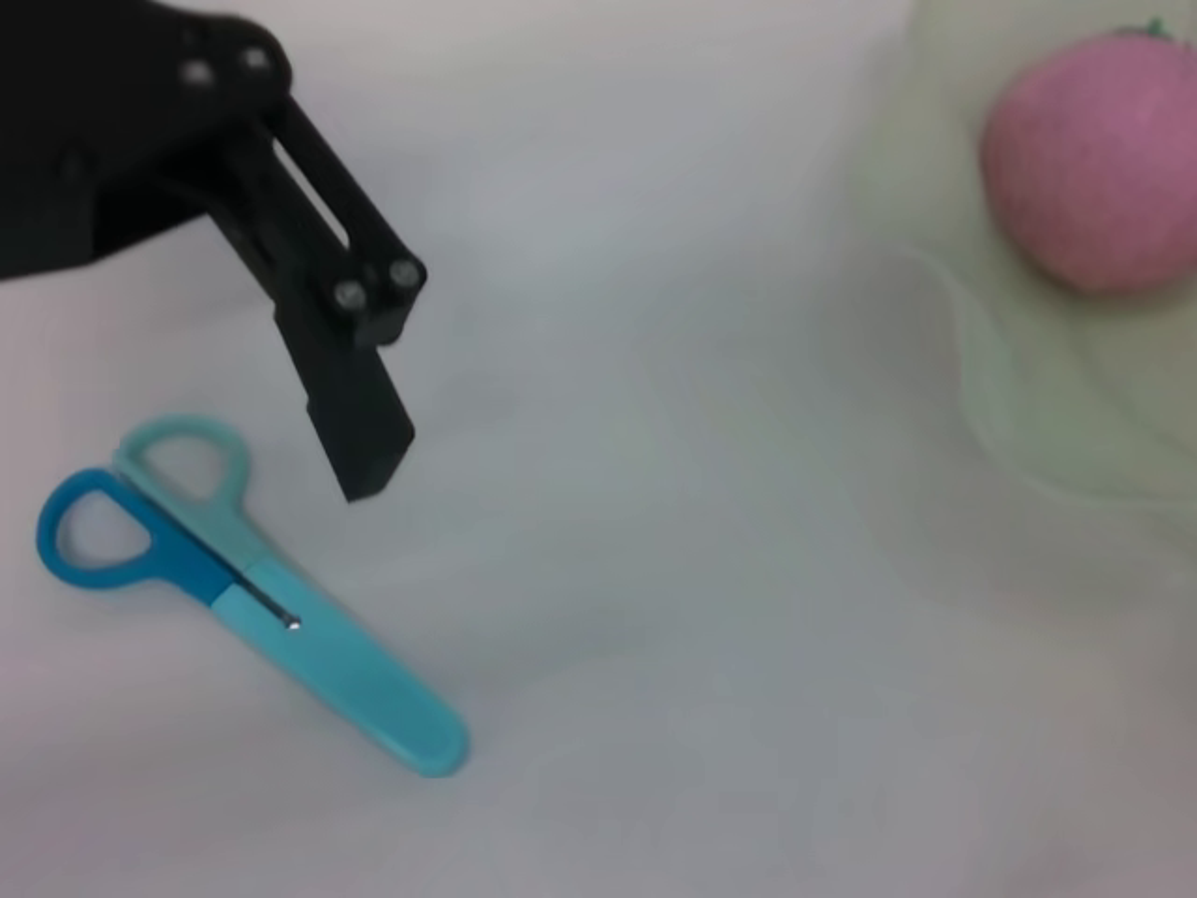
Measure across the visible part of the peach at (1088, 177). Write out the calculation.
Actual size ≈ 6.0 cm
Edges: (1088, 40), (1088, 292)
Size in pixels = 292 - 40 = 252 px
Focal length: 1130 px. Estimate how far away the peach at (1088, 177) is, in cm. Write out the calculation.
Depth = focal length · actual size / size in pixels = 1130 · 6.0 / 252 = 26.9 cm
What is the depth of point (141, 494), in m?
0.28
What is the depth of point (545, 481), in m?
0.28
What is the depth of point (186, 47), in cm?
16.2
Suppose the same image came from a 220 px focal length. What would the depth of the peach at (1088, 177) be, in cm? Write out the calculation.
Depth = focal length · actual size / size in pixels = 220 · 6.0 / 252 = 5.2 cm
